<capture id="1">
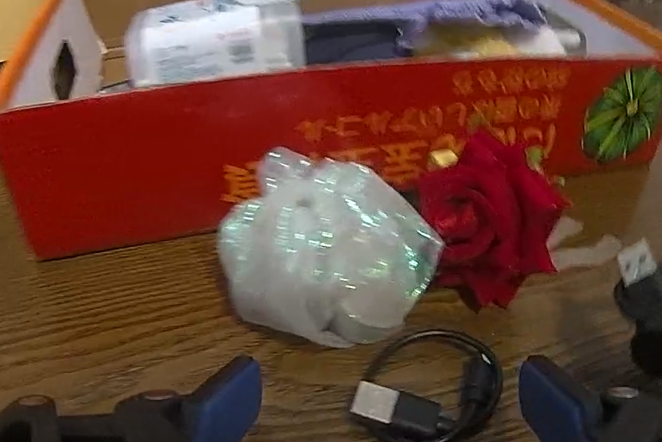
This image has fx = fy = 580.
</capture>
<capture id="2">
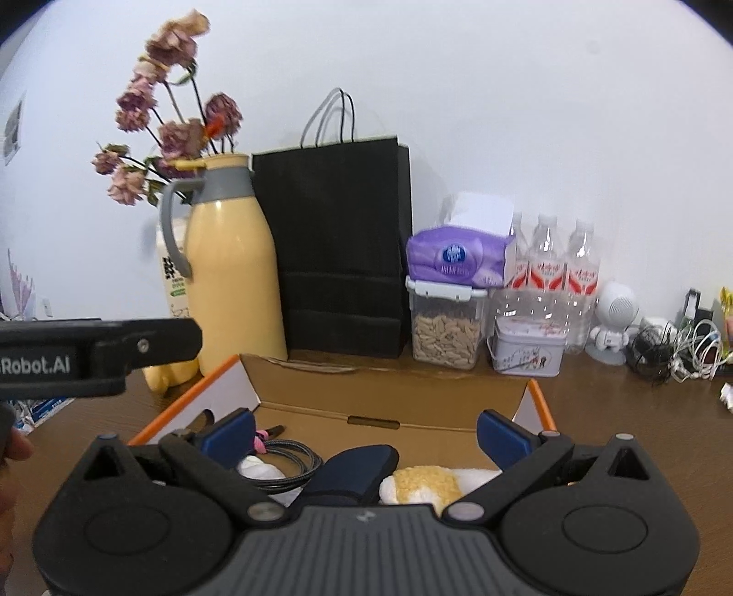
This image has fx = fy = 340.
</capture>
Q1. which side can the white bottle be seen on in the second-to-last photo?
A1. Left.

